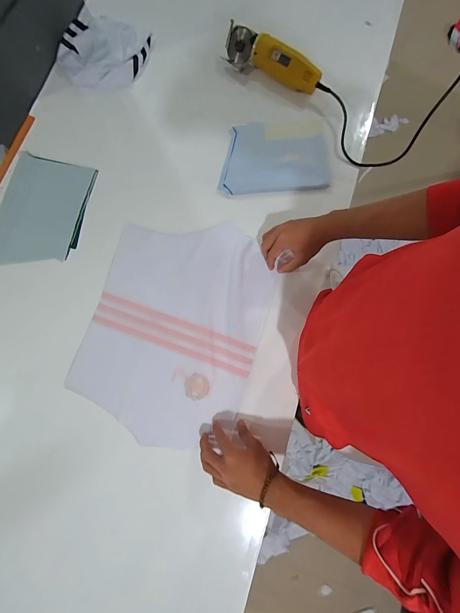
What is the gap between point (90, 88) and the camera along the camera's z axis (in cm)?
66.1

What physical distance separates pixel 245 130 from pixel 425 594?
833mm

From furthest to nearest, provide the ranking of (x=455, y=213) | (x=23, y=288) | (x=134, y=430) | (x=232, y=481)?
1. (x=23, y=288)
2. (x=134, y=430)
3. (x=232, y=481)
4. (x=455, y=213)

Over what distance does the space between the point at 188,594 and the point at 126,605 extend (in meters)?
0.12

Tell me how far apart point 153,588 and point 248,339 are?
0.56 m

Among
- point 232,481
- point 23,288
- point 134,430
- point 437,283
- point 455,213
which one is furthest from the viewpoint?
point 23,288

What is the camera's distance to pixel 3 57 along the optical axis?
23.30 inches

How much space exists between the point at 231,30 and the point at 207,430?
35.90 inches

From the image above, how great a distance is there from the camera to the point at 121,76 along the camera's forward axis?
678mm

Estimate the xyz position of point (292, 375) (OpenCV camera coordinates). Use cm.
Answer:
(12.5, 13.7, 55.4)

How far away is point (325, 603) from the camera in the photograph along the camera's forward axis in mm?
1192

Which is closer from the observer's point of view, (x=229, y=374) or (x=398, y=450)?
(x=398, y=450)

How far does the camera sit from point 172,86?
0.68 meters

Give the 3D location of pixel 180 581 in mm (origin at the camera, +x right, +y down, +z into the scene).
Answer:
(-107, 591, 595)

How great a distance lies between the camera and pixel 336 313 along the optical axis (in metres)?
0.39

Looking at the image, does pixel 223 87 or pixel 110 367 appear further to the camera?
pixel 223 87

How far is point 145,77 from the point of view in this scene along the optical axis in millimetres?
681

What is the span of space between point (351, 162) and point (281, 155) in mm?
162

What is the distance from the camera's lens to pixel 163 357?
55.9cm

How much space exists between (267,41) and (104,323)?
0.73 meters

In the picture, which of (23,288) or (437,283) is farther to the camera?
(23,288)

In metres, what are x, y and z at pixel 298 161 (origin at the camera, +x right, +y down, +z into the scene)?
(0.155, -0.330, 0.631)

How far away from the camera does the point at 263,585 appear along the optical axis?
1.18 metres
